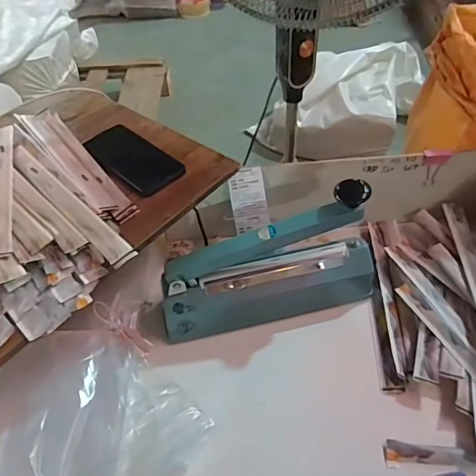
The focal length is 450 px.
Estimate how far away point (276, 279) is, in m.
0.58
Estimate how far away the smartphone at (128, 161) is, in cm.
65.8
